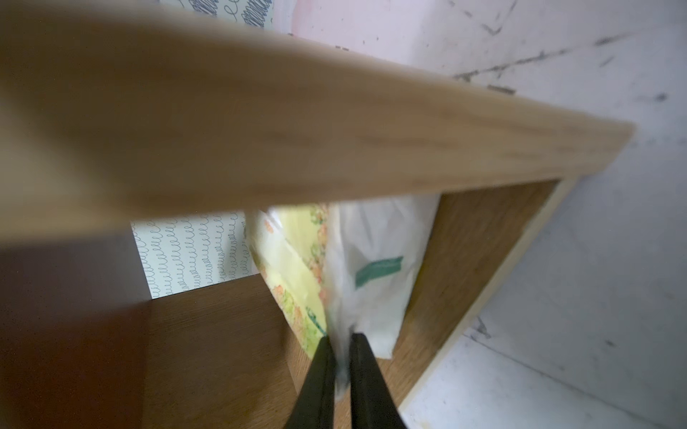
1. Length of the straight line joining the point at (x=238, y=352) and the point at (x=338, y=393)? Report lengths in cm. Tell me briefly.
It comes to 25.9 cm.
2. Work out how far the point at (x=428, y=267) is from the point at (x=458, y=259). Report lengths in cm. Tell me briefly.
About 1.3 cm, straight-line.
3. Am I right that the point at (x=602, y=383) is closer to the camera than the point at (x=238, y=352), or not?
Yes.
